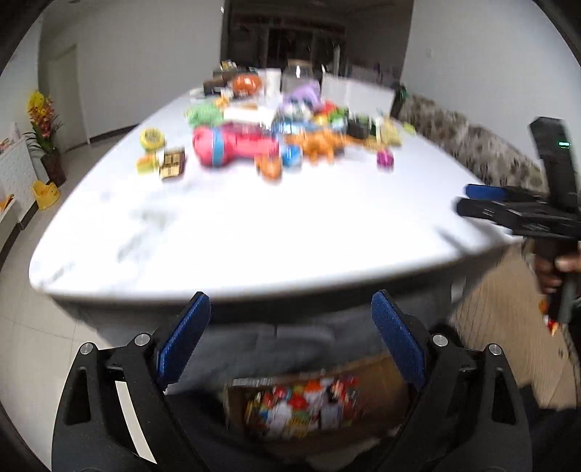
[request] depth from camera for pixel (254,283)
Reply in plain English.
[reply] The scene depth at pixel (254,283) is 15.0 centimeters.
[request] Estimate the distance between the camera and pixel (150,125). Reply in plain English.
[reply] The estimated depth of pixel (150,125) from the camera is 42.1 centimeters.
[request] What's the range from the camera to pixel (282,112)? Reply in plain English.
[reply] The distance from the camera to pixel (282,112) is 42.5 centimeters.
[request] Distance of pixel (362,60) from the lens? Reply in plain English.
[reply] Seen from the camera, pixel (362,60) lies at a depth of 354.8 centimeters.
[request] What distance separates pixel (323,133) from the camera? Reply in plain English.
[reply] Pixel (323,133) lies at roughly 29.2 centimeters from the camera.
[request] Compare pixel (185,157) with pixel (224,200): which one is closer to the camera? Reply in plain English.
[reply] Comparing pixel (185,157) and pixel (224,200), the smaller distance from the camera belongs to pixel (224,200).
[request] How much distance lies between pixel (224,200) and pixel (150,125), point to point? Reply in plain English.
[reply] The distance separating pixel (224,200) and pixel (150,125) is roughly 42.3 centimeters.
